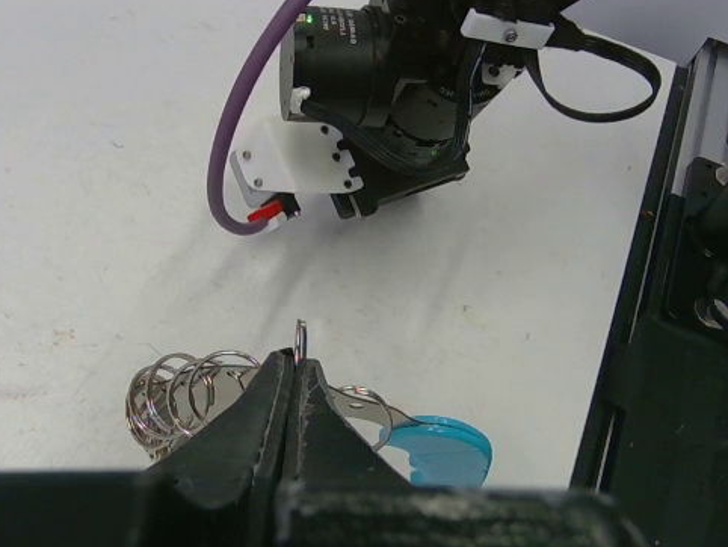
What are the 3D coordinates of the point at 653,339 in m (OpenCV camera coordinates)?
(0.222, 0.051, 0.473)

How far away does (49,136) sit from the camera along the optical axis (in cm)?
48.7

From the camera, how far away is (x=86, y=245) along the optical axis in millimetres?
433

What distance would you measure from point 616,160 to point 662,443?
0.901ft

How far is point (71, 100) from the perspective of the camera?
51.4 cm

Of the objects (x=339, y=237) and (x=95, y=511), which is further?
(x=339, y=237)

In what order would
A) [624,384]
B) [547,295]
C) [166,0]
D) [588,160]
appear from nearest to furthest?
1. [624,384]
2. [547,295]
3. [588,160]
4. [166,0]

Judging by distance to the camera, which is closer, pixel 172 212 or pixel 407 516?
pixel 407 516

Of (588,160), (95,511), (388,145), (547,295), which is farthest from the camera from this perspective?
(588,160)

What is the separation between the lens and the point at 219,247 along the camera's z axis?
452mm

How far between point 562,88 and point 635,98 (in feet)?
0.254

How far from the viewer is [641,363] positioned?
18.08 inches

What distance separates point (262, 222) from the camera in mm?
377

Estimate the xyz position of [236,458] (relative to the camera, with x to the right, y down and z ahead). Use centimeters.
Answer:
(-1.8, 2.6, 8.1)

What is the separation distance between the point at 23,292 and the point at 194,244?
0.126 meters

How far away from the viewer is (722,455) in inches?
16.72

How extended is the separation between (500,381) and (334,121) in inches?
8.83

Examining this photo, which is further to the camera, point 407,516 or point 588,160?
point 588,160

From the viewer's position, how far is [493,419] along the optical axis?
412 mm

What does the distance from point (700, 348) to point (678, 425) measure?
0.074 metres

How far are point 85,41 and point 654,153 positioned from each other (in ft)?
1.833

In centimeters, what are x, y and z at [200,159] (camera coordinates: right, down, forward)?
(-13.9, -9.6, 49.9)

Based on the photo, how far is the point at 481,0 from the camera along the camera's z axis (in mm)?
258
